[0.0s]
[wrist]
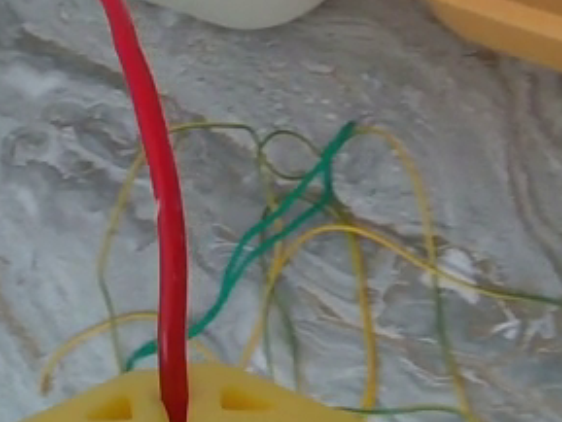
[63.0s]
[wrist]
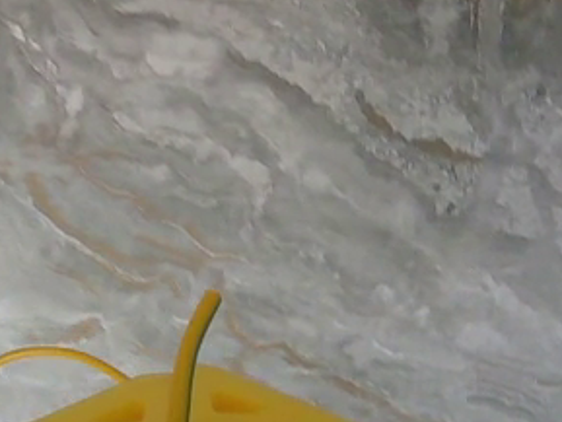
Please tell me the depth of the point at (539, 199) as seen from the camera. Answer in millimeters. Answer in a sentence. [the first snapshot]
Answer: The distance from the camera to the point at (539, 199) is 309 mm.
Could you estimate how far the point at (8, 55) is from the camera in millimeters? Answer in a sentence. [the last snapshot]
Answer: The point at (8, 55) lies at roughly 234 mm from the camera.
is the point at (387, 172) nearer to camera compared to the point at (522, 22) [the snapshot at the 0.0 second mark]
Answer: No.
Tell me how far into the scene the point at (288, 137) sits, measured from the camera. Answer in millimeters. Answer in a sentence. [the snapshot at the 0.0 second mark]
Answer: The camera sees the point at (288, 137) at a depth of 339 mm.
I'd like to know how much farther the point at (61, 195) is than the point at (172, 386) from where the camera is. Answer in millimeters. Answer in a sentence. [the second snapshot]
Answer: Along the optical axis, the point at (61, 195) is offset behind the point at (172, 386) by 144 mm.
